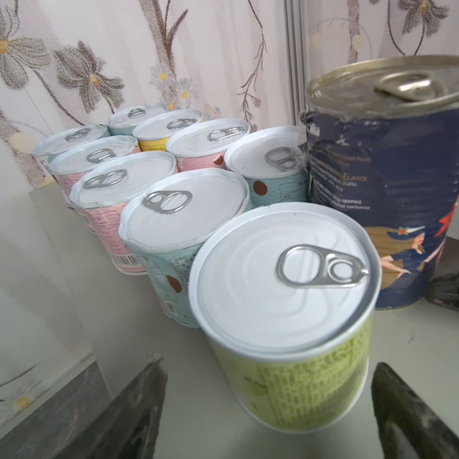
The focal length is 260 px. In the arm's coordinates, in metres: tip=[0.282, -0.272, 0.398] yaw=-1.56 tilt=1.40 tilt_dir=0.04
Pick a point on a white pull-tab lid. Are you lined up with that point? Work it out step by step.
White pull-tab lid: pixel (285, 284)
Where the gripper would land if it went straight down: (264, 373)
Error right in the image: about 0.011 m
Error up in the image: about 0.017 m
Image right, in the arm's axes = (cos(yaw), sin(yaw)) = (cos(-1.56), sin(-1.56)) = (0.011, -1.000)
Image up, in the arm's axes = (-sin(yaw), cos(yaw)) = (1.000, 0.011)
Move = error right * image right + error up * image up = 0.011 * (0.011, -1.000) + 0.017 * (1.000, 0.011) = (0.017, -0.011) m
Target = tip + move = (0.282, -0.272) + (0.017, -0.011) = (0.299, -0.283) m
Length of the move = sqrt(0.017^2 + (-0.011)^2) = 0.02025 m
Lined up (within 0.02 m)? 0.02025 >= 0.02, so no
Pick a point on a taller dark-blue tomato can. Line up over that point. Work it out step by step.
Taller dark-blue tomato can: pixel (395, 114)
Where the gripper would land if it went straight down: (264, 373)
Error right in the image: about 0.051 m
Error up in the image: about 0.040 m
Image right, in the arm's axes = (cos(yaw), sin(yaw)) = (cos(-1.56), sin(-1.56)) = (0.011, -1.000)
Image up, in the arm's axes = (-sin(yaw), cos(yaw)) = (1.000, 0.011)
Move = error right * image right + error up * image up = 0.051 * (0.011, -1.000) + 0.040 * (1.000, 0.011) = (0.041, -0.051) m
Target = tip + move = (0.282, -0.272) + (0.041, -0.051) = (0.323, -0.323) m
Length of the move = sqrt(0.041^2 + (-0.051)^2) = 0.065 m
Lined up already (within 0.02 m)? 0.065 >= 0.02, so no
